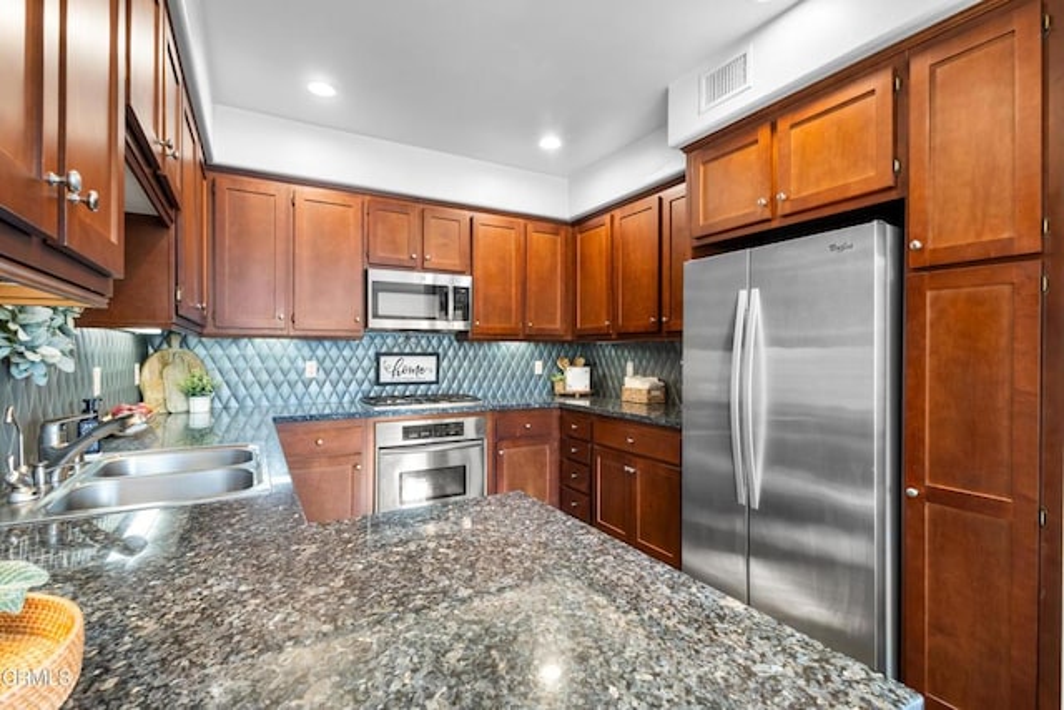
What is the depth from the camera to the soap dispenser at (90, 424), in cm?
189.8
